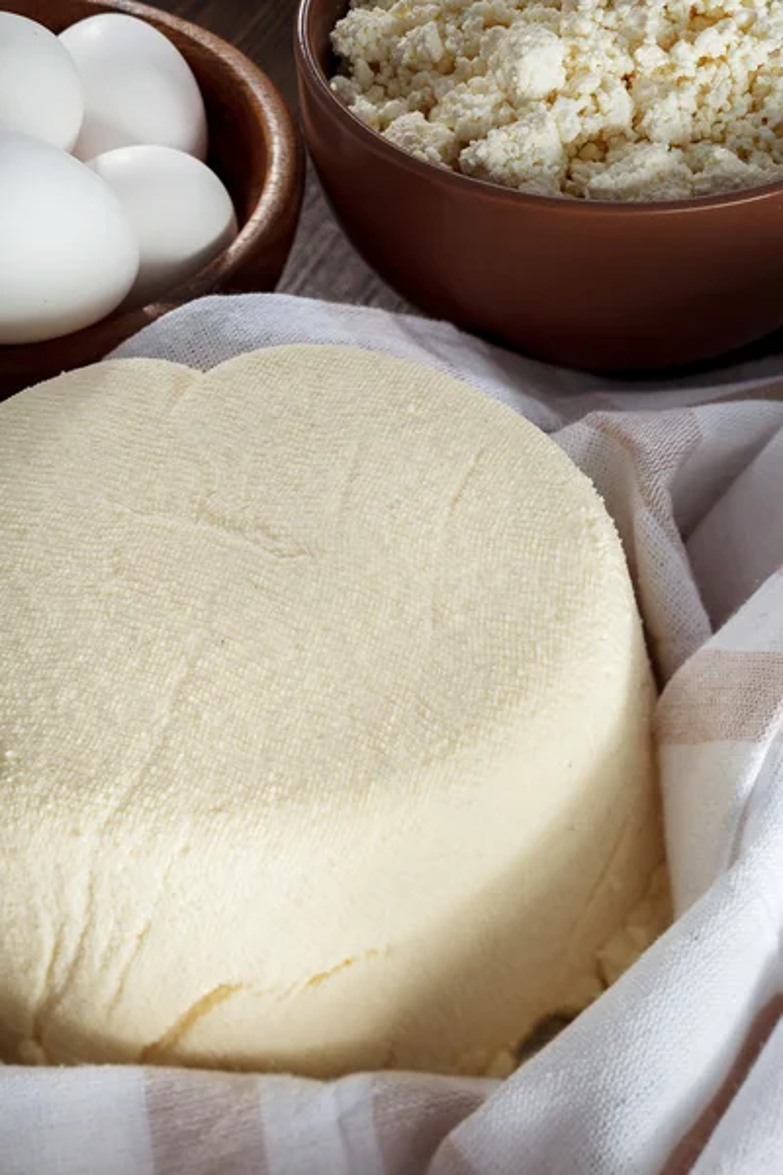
[INFO] true width of the white egg at [169, 214]: 4.4 cm
[INFO] the white egg at [169, 214] z distance from camera: 71.7 cm
